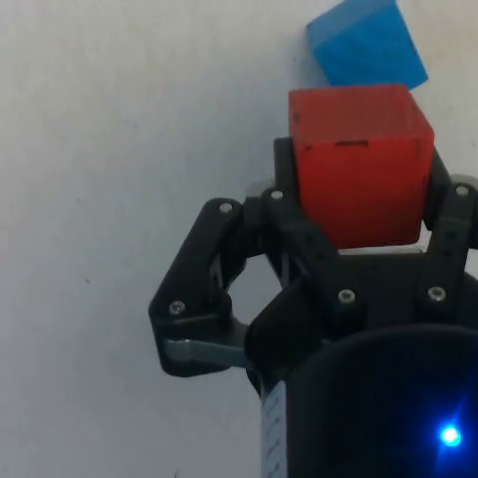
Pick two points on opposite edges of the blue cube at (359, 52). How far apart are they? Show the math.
Physical size: about 4.9 cm
Edges: (322, 69), (408, 31)
Size in the image = sqrt((408 - 322)^2 + (69 - 31)^2) = 94 px
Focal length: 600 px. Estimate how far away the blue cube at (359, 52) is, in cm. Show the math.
Depth = focal length * physical size / size in the image = 600 * 4.9 / 94 = 31.3 cm
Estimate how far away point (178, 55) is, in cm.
37.5
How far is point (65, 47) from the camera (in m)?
0.369
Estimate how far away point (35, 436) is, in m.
0.567
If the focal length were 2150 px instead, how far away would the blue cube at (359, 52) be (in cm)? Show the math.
Depth = focal length * physical size / size in the image = 2150 * 4.9 / 94 = 112.1 cm
